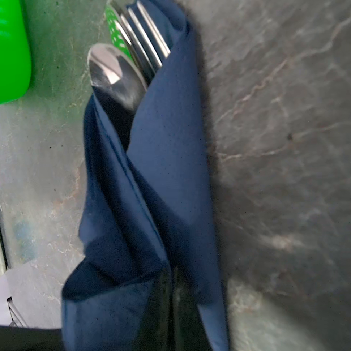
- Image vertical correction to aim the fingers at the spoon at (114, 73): Up.
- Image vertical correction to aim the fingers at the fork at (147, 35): Up.
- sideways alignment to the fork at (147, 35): Left: 0.8 cm.
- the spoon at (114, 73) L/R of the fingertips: Left.
